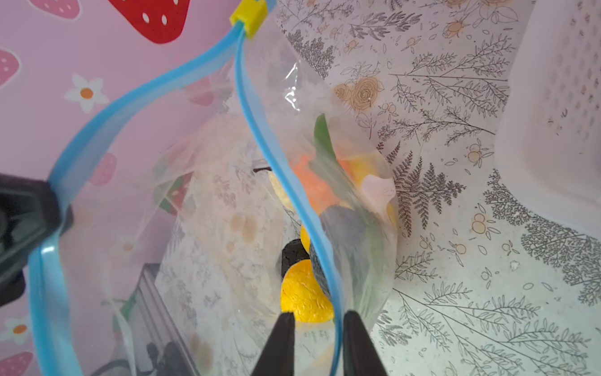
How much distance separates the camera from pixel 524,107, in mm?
160 millimetres
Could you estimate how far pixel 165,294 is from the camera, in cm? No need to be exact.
65 centimetres
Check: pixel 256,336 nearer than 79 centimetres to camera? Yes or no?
yes
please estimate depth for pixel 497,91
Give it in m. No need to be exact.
0.26 metres
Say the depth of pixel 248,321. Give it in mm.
456 millimetres
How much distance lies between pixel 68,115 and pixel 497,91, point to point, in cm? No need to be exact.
67 centimetres
